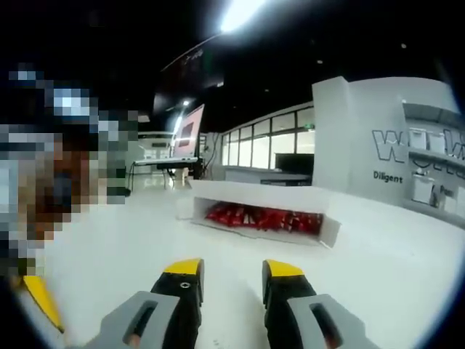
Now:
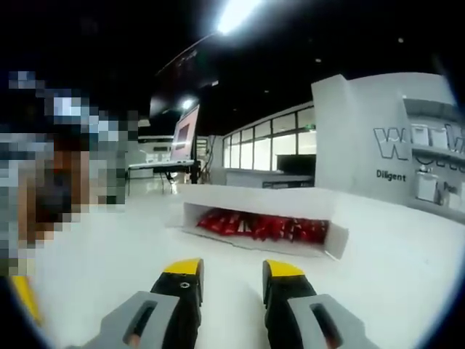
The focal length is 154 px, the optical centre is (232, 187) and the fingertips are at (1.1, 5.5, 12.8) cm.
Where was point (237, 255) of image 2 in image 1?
[243, 244]
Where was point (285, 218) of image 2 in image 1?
[285, 211]
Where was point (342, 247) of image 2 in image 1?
[335, 237]
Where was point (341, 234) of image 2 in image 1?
[334, 226]
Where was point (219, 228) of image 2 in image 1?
[226, 220]
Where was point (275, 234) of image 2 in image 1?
[276, 225]
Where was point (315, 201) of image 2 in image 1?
[313, 197]
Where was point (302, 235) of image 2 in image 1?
[300, 226]
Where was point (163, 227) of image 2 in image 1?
[173, 220]
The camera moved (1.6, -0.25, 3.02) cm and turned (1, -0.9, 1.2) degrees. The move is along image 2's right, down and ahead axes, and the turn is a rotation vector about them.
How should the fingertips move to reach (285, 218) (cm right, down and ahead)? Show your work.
Same point in image 1: (285, 211)
Lens distortion: small
Without the rotation = (285, 211) rotated by (-1, 0.9, -1.2) degrees = (288, 213)
Shift in y = 213 - 218 = -5 px, too small to triangulate
Estimated depth: about 22.5 cm
Right of the camera: about 8.2 cm
Down from the camera: about 4.8 cm
From the fingertips = (right, down, depth) - fingertips = (8.2, 4.8, 22.5) - (1.1, 5.5, 12.8) = (7.1, -0.7, 9.7) cm
Is that point where the fingertips would close? no
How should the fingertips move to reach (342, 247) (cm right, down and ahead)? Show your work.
Same point in image 1: (335, 237)
Lens distortion: too large to triangulate
Estimated depth: about 14.9 cm
Right of the camera: about 14.2 cm
Down from the camera: about 7.7 cm
From the fingertips = (right, down, depth) - fingertips = (14.2, 7.7, 14.9) - (1.1, 5.5, 12.8) = (13.1, 2.2, 2.1) cm
Is that point where the fingertips would close? no
